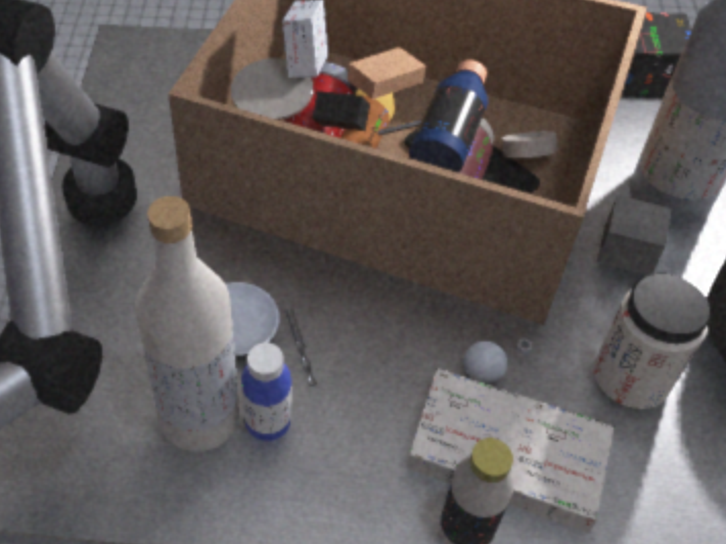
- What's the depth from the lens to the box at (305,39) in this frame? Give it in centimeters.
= 97.0
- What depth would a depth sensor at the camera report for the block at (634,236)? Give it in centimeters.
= 101.2
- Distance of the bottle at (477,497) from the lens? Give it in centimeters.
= 77.7
